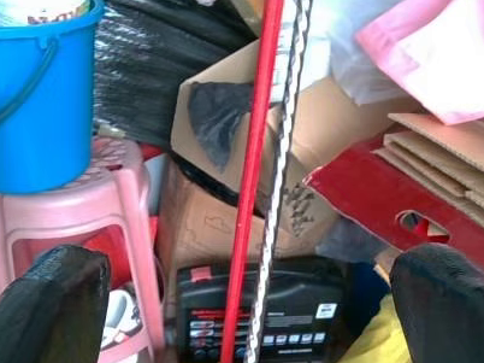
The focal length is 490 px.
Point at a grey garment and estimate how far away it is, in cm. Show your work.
Location: (219, 105)
Opposite edges: (210, 160), (223, 84)
Size in pixels = √((223 - 210)² + (160 - 84)²) = 77 px
Actual size ≈ 12.7 cm
Distance = focal length × actual size / size in pixels = 490 × 12.7 / 77 = 80.8 cm
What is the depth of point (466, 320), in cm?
7.4
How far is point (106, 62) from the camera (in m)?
0.812
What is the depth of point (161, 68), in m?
0.848
